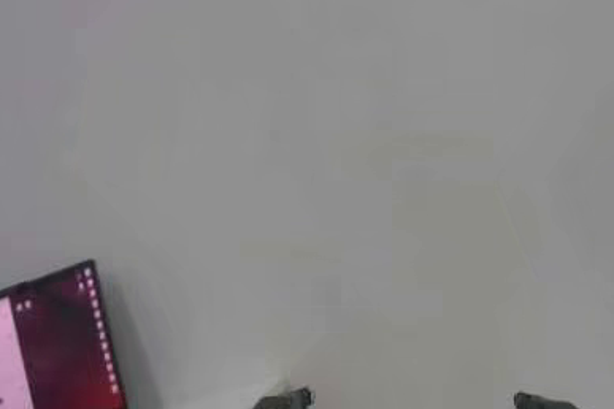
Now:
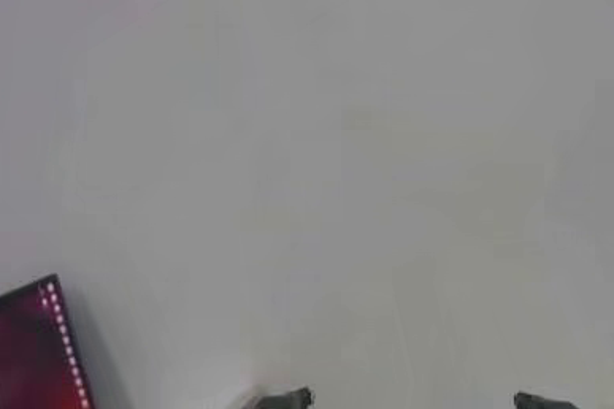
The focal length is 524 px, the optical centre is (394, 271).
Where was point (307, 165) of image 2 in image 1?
[347, 163]
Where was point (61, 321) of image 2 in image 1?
[95, 305]
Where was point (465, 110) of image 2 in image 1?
[510, 114]
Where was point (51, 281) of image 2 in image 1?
[88, 266]
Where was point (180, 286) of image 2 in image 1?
[214, 277]
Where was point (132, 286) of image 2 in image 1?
[167, 275]
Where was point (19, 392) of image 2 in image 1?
[52, 373]
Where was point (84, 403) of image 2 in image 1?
[114, 388]
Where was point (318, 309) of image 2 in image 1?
[350, 308]
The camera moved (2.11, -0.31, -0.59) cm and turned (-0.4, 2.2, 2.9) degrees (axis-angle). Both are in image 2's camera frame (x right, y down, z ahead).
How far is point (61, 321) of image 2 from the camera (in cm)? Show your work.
Same point in image 1: (95, 305)
Lens distortion: small
With the camera's turn undone = (95, 305) rotated by (0.4, -2.2, -2.9) degrees = (70, 318)
Shift in x = 70 − 61 = 9 px, too small to triangulate
Depth by eye ≈ 79.2 cm
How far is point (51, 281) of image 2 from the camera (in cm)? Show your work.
Same point in image 1: (88, 266)
Lens distortion: small
With the camera's turn undone = (88, 266) rotated by (0.4, -2.2, -2.9) degrees = (60, 279)
Shift in x = 60 − 51 = 9 px, too small to triangulate
Depth by eye ≈ 79.1 cm
